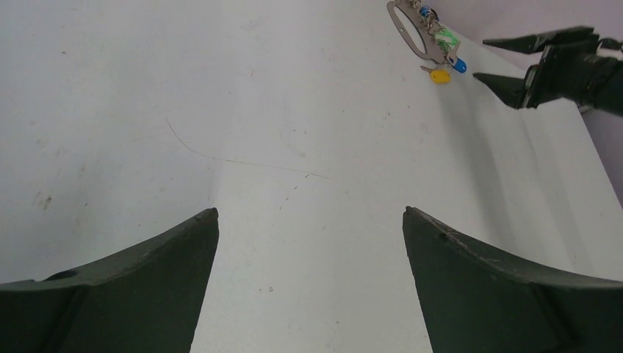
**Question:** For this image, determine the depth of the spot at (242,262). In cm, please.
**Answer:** 25.6 centimetres.

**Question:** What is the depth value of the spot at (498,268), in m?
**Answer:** 0.078 metres.

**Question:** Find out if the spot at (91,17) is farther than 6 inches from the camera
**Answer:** Yes.

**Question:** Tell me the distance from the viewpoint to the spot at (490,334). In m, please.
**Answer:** 0.077 metres.

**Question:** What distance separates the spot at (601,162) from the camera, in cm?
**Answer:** 75.5 centimetres.

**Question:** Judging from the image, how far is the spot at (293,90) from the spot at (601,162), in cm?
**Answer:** 82.3 centimetres.

